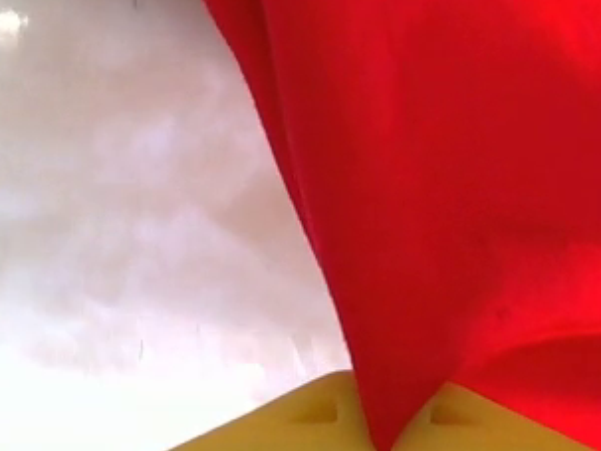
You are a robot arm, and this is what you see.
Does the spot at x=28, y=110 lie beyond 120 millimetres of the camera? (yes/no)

Yes

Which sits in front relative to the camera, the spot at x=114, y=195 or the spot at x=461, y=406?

The spot at x=461, y=406

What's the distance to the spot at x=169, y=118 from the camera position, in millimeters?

About 211 millimetres

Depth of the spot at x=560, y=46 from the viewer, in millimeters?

About 249 millimetres

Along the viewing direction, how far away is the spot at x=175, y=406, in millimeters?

About 235 millimetres

